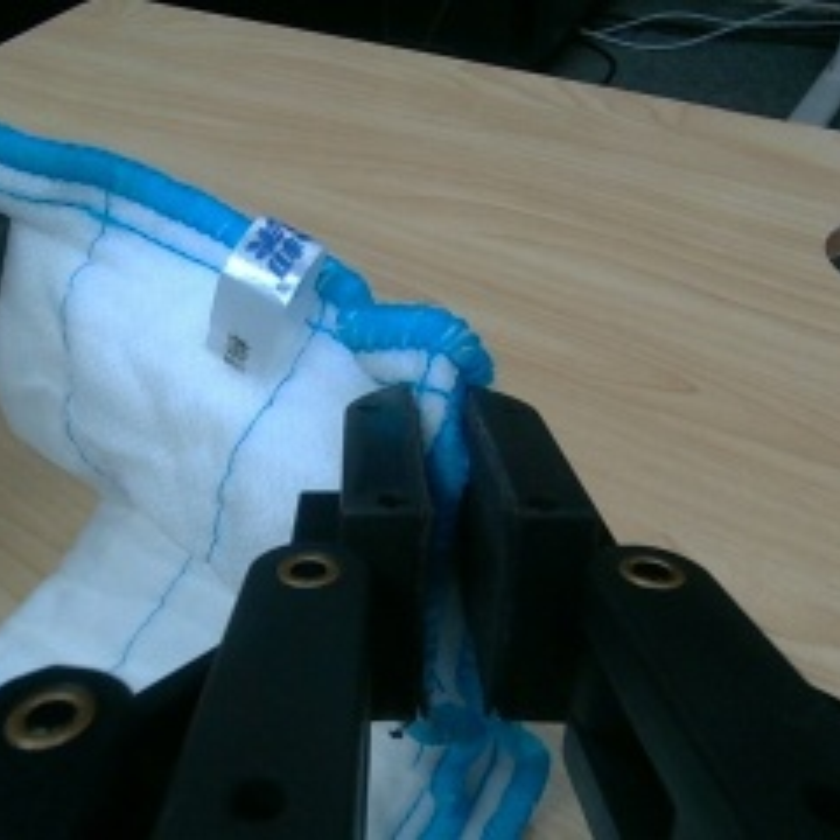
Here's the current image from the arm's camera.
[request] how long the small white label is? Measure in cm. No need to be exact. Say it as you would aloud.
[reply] two centimetres
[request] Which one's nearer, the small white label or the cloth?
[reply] the small white label
